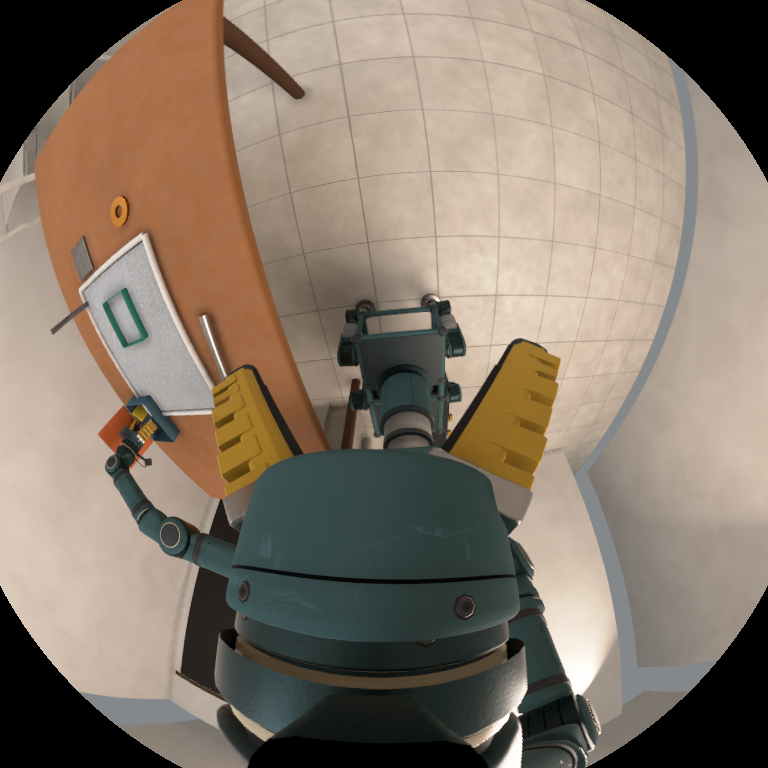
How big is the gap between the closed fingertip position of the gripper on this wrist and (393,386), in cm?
69.3

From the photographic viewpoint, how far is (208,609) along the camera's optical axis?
1.182m

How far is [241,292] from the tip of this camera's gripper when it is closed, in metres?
0.427

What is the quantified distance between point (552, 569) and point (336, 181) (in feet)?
8.593

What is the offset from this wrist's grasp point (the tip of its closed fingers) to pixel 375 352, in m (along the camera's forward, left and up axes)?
(0.704, 0.025, 0.096)

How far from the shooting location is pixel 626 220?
0.777m

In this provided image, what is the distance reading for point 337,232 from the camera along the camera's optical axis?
1.002m

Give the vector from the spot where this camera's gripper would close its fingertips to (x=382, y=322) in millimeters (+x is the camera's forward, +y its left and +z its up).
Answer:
(1178, 6, 307)

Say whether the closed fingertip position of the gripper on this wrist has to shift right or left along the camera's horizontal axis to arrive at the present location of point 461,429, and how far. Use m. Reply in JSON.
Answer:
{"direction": "right", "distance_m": 0.024}

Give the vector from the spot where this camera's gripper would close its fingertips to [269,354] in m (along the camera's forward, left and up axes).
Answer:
(0.385, 0.235, 0.058)

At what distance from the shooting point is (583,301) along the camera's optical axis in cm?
113.8

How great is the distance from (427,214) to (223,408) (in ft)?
3.787

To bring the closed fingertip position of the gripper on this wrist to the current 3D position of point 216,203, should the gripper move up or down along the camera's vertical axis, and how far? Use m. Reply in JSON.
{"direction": "up", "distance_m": 0.299}

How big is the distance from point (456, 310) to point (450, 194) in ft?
1.869

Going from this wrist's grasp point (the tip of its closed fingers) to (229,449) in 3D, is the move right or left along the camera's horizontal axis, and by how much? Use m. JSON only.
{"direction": "left", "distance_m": 0.047}

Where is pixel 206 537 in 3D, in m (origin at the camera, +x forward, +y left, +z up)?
(0.412, 0.391, -0.338)

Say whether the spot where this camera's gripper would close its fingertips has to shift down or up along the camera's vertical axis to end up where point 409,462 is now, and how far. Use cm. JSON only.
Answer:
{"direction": "down", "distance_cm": 1.7}

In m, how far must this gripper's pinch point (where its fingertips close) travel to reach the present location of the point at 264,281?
0.418

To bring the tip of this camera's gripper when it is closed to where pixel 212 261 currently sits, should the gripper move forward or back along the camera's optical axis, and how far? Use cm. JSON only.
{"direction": "forward", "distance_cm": 25.0}

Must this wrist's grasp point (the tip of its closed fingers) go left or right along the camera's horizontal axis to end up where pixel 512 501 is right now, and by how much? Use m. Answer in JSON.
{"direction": "right", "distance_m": 0.030}
